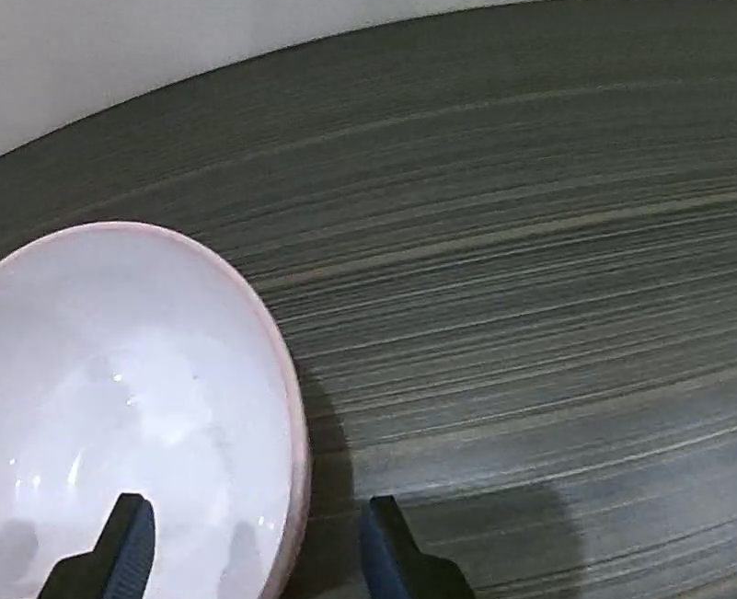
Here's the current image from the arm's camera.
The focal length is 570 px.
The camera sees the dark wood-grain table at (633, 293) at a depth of 0.206 m.
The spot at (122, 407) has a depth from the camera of 0.185 m.
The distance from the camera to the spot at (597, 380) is 0.194 m.
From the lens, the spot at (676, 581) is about 0.158 m away.
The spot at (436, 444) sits 0.192 m from the camera.
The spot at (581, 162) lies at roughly 0.235 m from the camera.
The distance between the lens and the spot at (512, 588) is 0.167 m.
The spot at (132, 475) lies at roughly 0.184 m from the camera.
